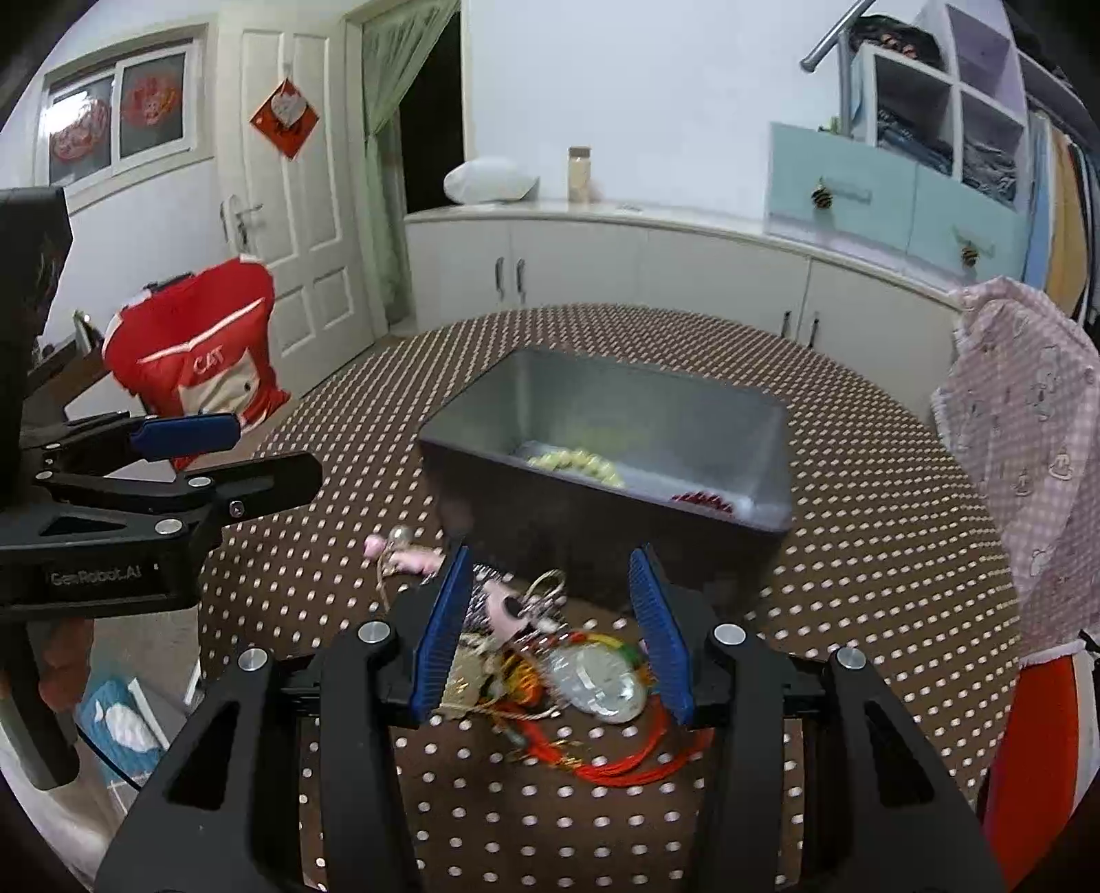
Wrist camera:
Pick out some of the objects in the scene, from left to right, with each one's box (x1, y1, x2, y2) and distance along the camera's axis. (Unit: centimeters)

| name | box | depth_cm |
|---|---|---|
| pink figurine keychain | [364, 528, 531, 644] | 18.3 |
| gray metal box | [419, 348, 792, 615] | 21.7 |
| white plastic bag | [443, 157, 538, 204] | 121.2 |
| red cord bracelet | [516, 698, 712, 787] | 11.2 |
| silver oval pendant | [544, 642, 646, 724] | 13.6 |

